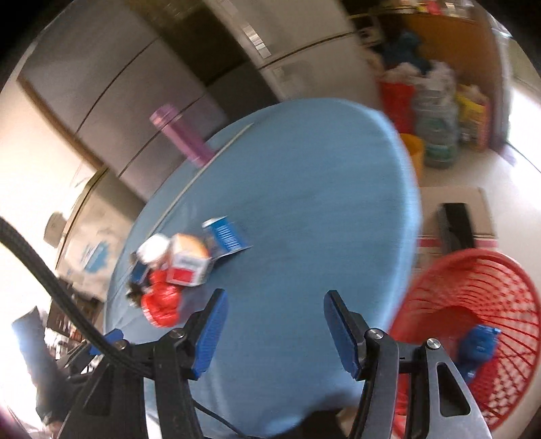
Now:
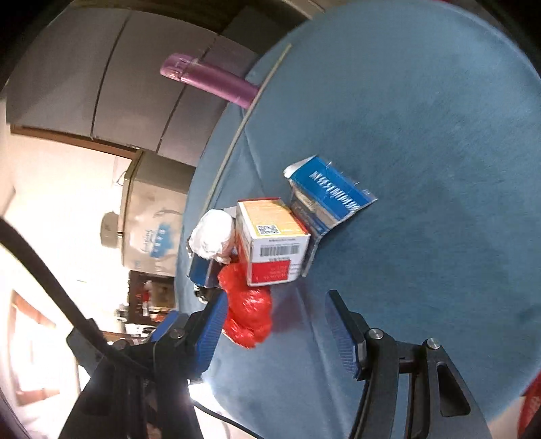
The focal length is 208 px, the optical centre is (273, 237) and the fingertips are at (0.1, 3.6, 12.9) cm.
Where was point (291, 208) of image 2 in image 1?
[204, 243]
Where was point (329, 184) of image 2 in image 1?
[229, 233]
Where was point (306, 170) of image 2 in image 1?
[216, 223]
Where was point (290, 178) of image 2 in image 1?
[206, 226]
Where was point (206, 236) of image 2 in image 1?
[149, 250]
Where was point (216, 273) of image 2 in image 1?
[149, 274]
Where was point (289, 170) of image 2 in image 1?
[209, 221]
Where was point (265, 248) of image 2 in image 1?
[183, 260]
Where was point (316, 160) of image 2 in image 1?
[226, 219]
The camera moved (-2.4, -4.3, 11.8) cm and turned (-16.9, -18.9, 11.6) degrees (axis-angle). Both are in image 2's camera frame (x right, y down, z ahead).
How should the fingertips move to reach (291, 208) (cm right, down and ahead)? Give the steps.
In image 1: (204, 243)
Lens distortion: too large to triangulate
Depth by eye ≈ 18.2 cm
Right of the camera = (x − centre x) × depth / focal length = (291 − 273) × 18.2 / 208 = 1.6 cm
Down from the camera = (y − centre y) × depth / focal length = (208 − 237) × 18.2 / 208 = -2.5 cm
Offset = (right, down, depth) − fingertips = (1.6, -2.5, 18.2) − (0.1, 3.6, 12.9) = (1.5, -6.1, 5.3) cm
Would the fingertips close on that exact spot? no
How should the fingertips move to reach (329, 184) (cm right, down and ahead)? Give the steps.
In image 1: (229, 233)
Lens distortion: too large to triangulate
Depth by eye ≈ 15.9 cm
Right of the camera ≈ 4.5 cm
Down from the camera ≈ -4.3 cm
Offset = (right, down, depth) − fingertips = (4.5, -4.3, 15.9) − (0.1, 3.6, 12.9) = (4.4, -7.9, 3.0) cm
Would the fingertips close on that exact spot? no
